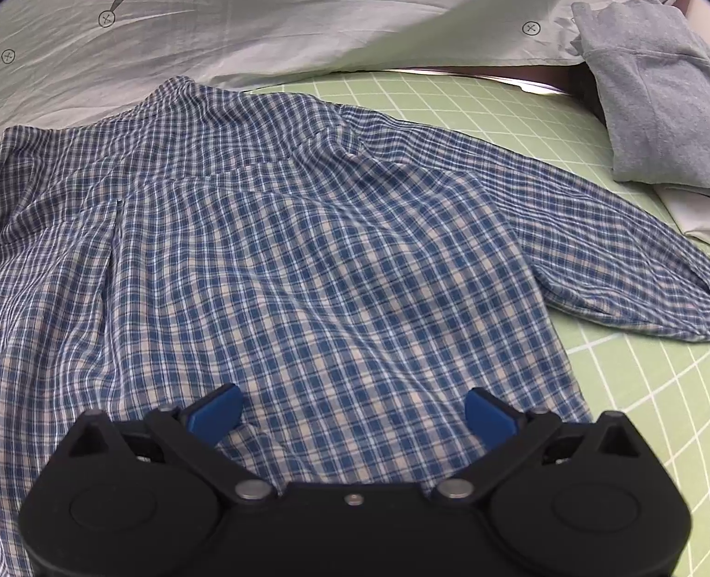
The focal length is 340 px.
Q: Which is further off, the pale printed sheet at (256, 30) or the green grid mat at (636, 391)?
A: pale printed sheet
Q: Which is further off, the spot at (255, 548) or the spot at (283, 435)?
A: spot at (283, 435)
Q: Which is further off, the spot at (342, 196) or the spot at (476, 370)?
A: spot at (342, 196)
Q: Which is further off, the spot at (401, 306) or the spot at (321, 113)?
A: spot at (321, 113)
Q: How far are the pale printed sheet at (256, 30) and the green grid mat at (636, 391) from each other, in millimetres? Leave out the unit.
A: 505
